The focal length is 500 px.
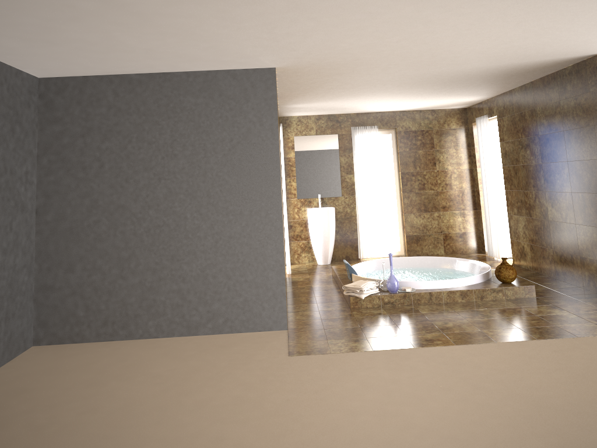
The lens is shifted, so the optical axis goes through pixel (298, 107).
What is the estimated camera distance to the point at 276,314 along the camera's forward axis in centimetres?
470

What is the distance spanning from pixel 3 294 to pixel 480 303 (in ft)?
14.8

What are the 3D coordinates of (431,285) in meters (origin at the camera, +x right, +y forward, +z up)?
(1.46, 5.51, -1.94)

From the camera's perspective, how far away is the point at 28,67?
4.56 m

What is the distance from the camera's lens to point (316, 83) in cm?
601

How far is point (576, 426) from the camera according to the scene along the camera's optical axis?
2.67m

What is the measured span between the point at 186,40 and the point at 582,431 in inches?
138

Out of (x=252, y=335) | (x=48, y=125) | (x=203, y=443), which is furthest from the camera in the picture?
(x=48, y=125)

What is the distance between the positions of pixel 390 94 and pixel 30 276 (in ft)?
15.7

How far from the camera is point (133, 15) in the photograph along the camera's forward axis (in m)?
3.33

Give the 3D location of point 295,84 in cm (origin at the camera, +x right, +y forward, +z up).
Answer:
(-4, 601, 28)

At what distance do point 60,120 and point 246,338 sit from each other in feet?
8.88

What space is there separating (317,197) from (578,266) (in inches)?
161

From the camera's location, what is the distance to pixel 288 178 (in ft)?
28.4

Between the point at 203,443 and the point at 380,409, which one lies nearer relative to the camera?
the point at 203,443

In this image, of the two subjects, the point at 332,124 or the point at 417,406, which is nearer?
the point at 417,406

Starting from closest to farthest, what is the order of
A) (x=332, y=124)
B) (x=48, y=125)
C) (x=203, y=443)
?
(x=203, y=443) → (x=48, y=125) → (x=332, y=124)

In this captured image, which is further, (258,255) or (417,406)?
(258,255)

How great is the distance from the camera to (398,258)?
284 inches

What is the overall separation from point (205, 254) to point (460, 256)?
5.09 m

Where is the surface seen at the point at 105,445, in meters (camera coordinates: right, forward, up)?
(-1.04, 2.73, -1.83)

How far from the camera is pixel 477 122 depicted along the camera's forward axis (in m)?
8.38

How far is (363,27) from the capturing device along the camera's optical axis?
3.86 metres
